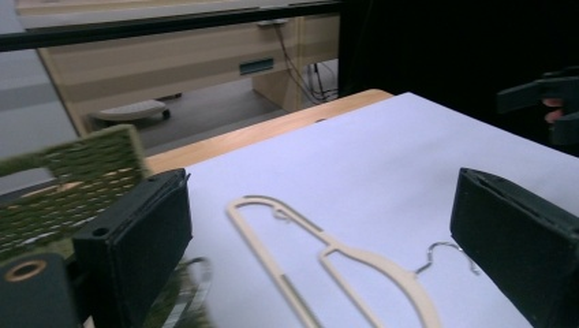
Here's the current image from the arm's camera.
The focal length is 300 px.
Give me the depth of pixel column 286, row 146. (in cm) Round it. 53
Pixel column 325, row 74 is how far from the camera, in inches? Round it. 83
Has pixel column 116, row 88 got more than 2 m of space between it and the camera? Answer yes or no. no
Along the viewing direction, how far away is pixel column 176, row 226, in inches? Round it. 3
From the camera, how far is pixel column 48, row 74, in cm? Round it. 113
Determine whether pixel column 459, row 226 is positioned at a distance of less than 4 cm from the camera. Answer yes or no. no
